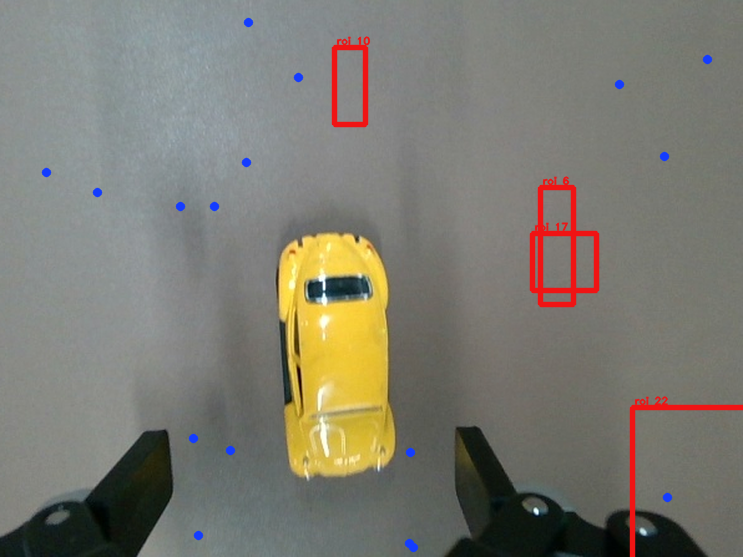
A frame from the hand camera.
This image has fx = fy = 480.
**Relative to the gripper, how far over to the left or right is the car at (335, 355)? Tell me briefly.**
0.7 cm right, more or less.

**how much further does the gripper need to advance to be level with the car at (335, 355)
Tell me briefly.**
Roughly 3.2 cm.

